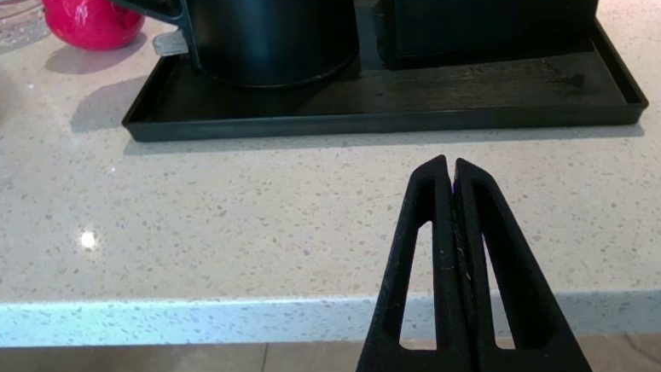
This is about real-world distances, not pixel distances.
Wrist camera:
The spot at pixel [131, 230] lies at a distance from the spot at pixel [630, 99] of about 33.7 centimeters.
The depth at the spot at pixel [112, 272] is 32.9 centimeters.
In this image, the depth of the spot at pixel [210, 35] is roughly 42.5 centimeters.
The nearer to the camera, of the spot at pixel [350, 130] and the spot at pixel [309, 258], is the spot at pixel [309, 258].
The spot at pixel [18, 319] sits 32.4 centimeters from the camera.
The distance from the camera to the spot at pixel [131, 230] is 35.0 centimeters.
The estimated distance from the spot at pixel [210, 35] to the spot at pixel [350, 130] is 12.9 centimeters.
